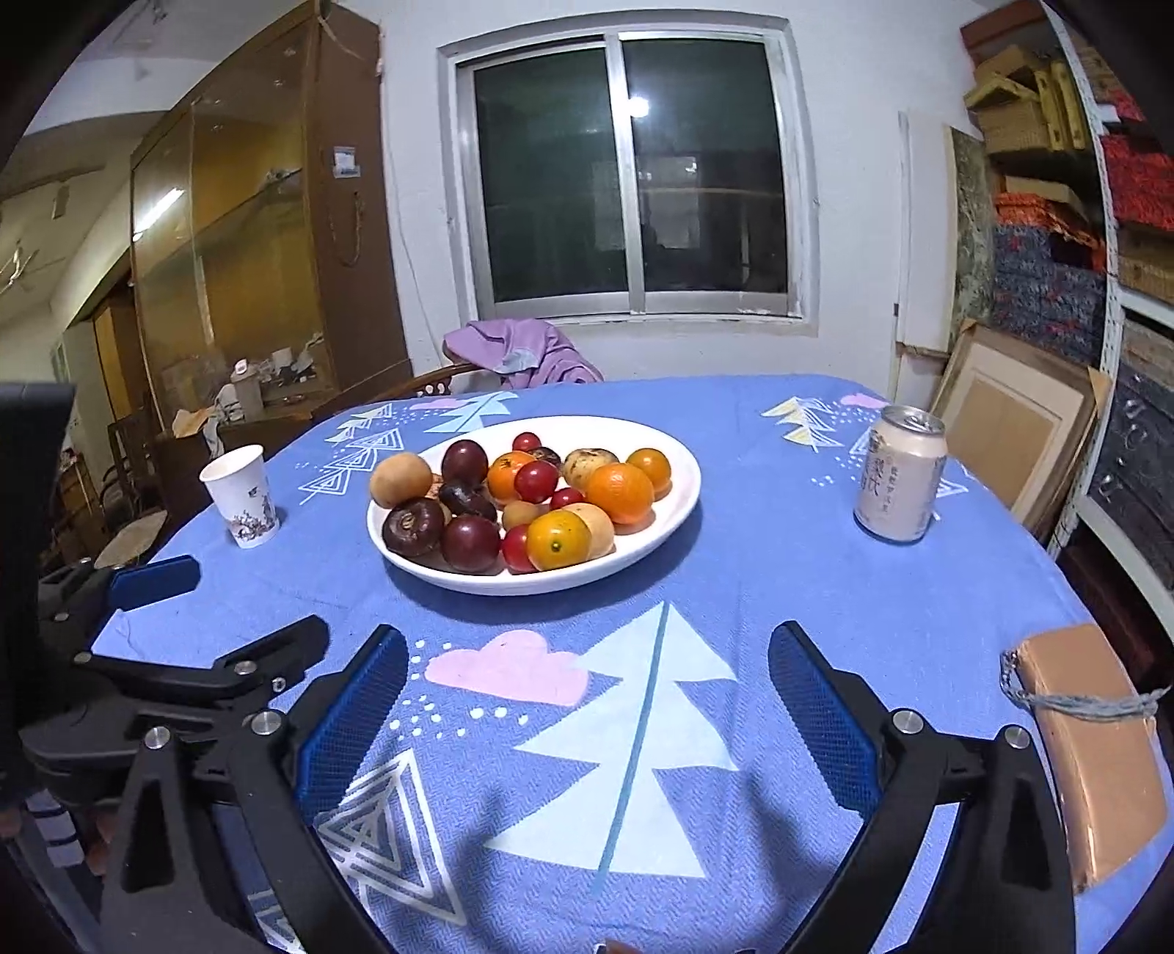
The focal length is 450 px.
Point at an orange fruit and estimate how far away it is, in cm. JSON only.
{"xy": [621, 492], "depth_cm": 29.9}
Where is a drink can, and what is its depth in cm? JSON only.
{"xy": [907, 442], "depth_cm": 25.1}
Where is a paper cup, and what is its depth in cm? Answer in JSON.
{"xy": [234, 478], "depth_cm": 31.5}
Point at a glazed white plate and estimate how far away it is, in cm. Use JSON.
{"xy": [560, 435], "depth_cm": 44.1}
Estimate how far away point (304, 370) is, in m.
1.257
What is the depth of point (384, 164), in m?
1.104
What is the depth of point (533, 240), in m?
1.374
